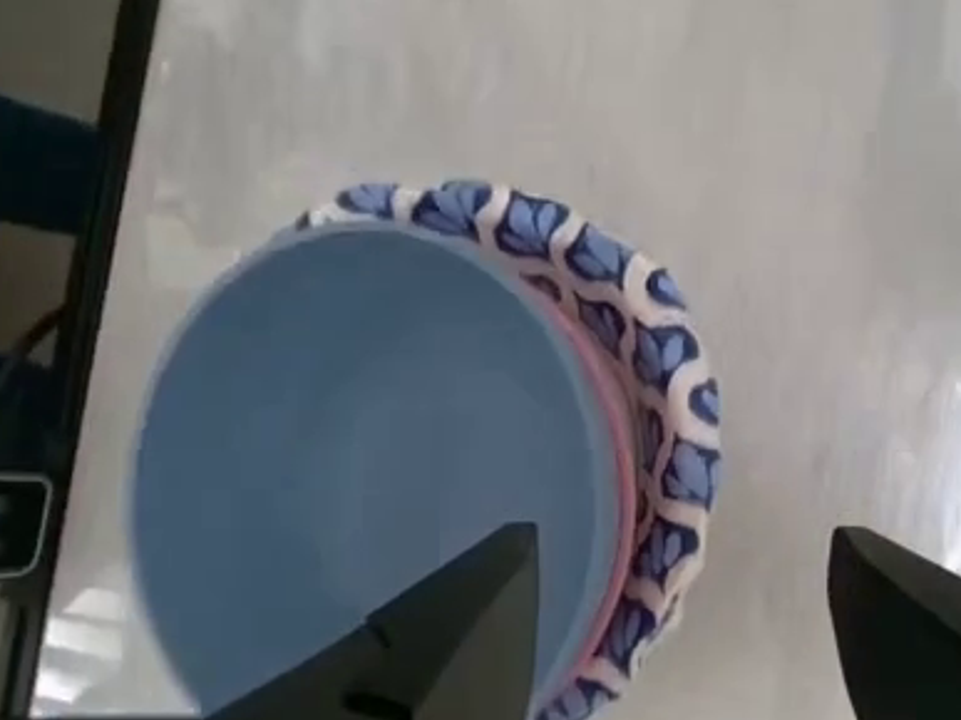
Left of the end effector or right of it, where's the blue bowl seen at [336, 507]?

Left.

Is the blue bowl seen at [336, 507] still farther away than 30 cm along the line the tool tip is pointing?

No.

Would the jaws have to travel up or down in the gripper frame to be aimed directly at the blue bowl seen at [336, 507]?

Down.

